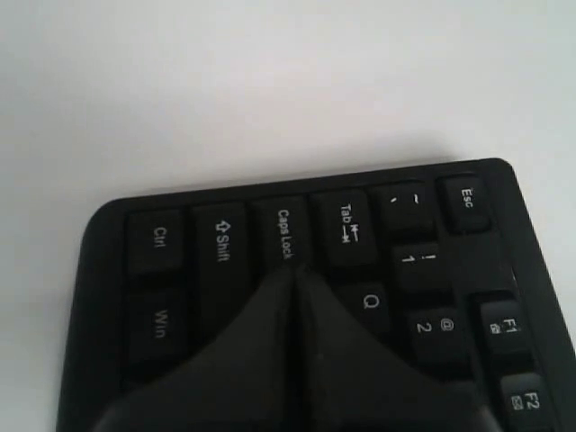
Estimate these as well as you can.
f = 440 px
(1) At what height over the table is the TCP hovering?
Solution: 0.7 inches
